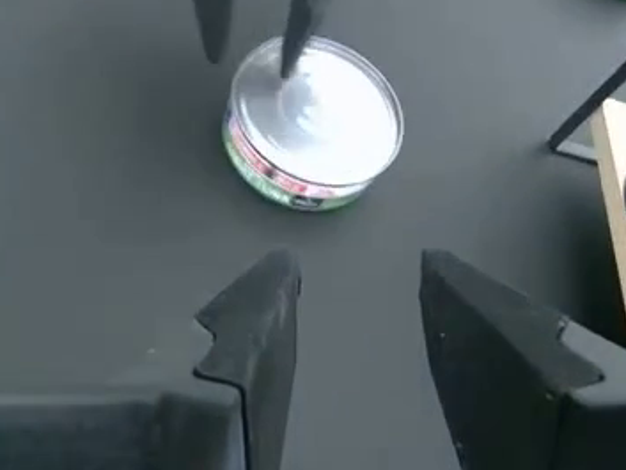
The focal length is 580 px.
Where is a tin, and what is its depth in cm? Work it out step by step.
Pixel: (313, 123)
Edge pixels: (245, 59), (369, 183)
Size in pixels = sqrt((369 - 245)^2 + (183 - 59)^2) = 175 px
Real size: about 8.3 cm
Distance = focal length * real size / size in pixels = 580 * 8.3 / 175 = 27.5 cm
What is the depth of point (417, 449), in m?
0.24
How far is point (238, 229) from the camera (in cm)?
26.4
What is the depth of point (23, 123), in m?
0.26
